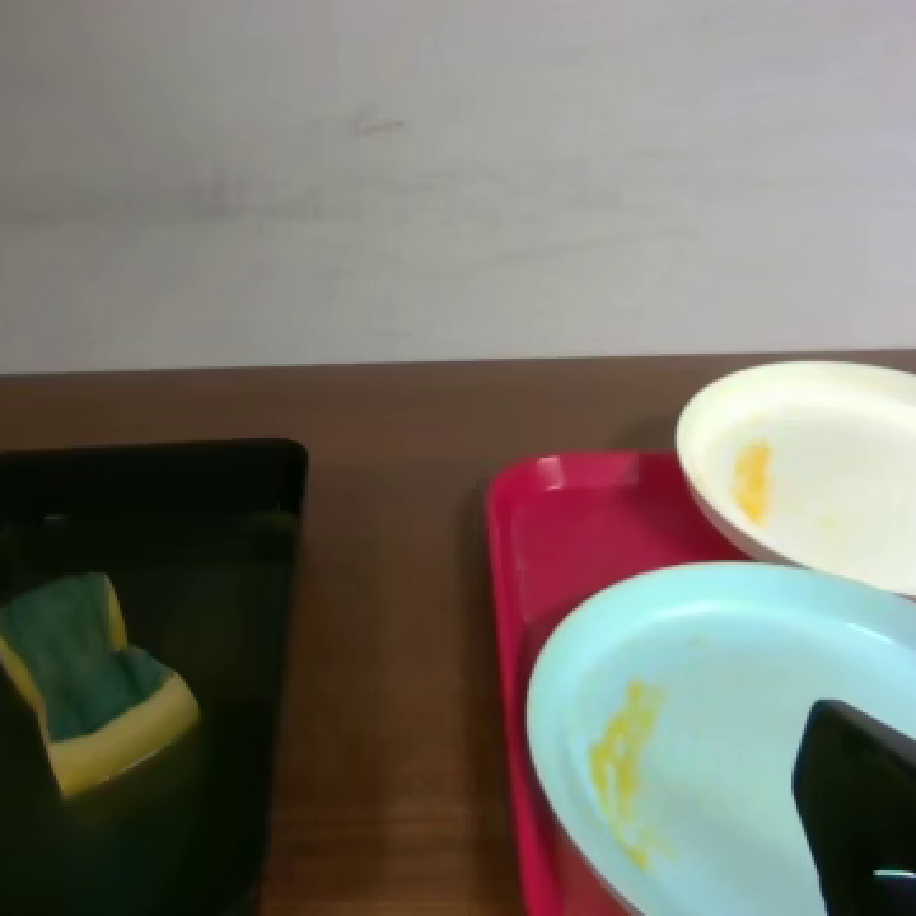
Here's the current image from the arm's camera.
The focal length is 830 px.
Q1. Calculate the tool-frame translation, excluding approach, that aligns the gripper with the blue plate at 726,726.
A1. 12.4 cm to the right / 15.3 cm down.

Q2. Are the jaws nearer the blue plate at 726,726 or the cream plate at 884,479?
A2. The blue plate.

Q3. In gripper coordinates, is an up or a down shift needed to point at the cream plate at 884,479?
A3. Down.

